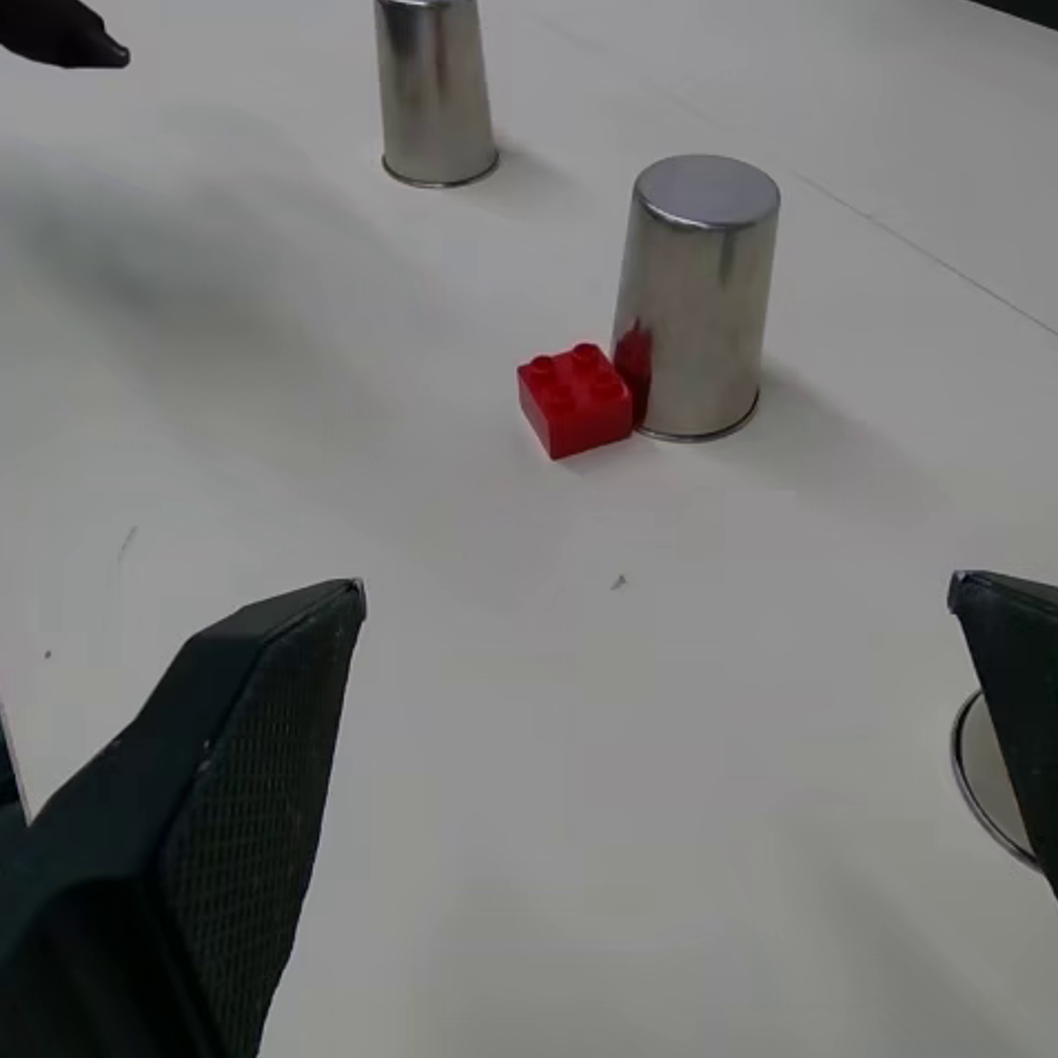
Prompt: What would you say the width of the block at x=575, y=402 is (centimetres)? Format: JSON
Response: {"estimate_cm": 3.4}

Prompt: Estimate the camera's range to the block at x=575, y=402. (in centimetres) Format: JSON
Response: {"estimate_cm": 28.9}

